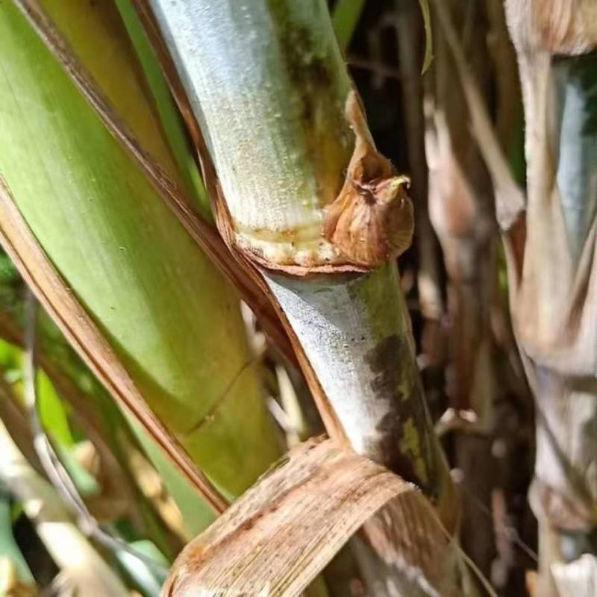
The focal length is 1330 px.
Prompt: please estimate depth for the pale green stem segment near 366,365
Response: 0.298 meters

